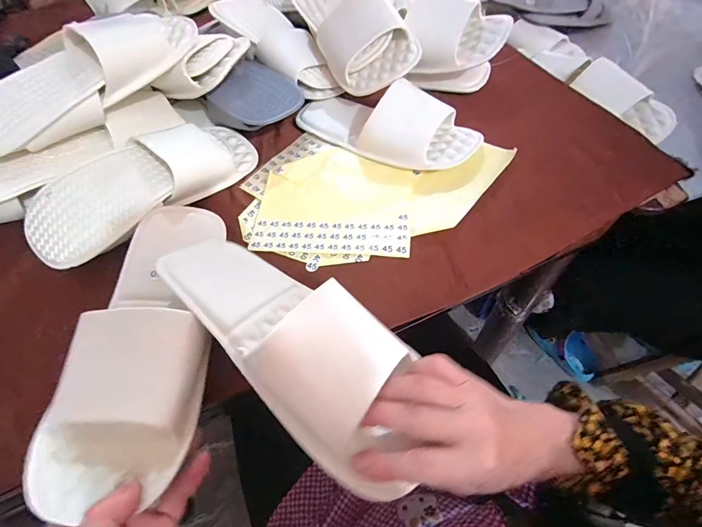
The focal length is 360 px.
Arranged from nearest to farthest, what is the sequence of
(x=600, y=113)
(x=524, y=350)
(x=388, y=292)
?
(x=388, y=292), (x=600, y=113), (x=524, y=350)

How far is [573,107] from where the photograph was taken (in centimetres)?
45.2

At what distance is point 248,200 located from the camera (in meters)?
0.41

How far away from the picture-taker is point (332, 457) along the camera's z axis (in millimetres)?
239

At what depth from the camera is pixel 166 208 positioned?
1.248 feet

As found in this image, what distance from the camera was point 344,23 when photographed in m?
0.44

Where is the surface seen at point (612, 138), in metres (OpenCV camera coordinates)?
(0.301, -0.144, 0.413)

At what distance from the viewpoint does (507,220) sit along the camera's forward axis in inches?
15.17

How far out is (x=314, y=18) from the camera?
493 mm

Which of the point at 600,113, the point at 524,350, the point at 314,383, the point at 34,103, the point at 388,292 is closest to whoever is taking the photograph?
the point at 314,383

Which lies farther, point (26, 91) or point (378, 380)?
point (26, 91)

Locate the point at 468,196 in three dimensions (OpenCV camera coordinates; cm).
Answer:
(12.6, -7.3, 38.6)

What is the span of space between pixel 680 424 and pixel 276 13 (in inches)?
47.40

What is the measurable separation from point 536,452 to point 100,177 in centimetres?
47.0

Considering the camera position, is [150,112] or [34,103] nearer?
[34,103]

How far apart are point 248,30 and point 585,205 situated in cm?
48.2

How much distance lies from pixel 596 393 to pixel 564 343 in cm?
14.2

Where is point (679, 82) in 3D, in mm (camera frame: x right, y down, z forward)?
(590, -326, 645)

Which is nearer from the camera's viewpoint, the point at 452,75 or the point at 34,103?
the point at 34,103

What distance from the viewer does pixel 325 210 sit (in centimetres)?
39.6

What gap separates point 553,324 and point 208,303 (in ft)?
3.36

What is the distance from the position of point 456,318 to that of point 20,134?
1041 millimetres

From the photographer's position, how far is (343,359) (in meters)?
0.25
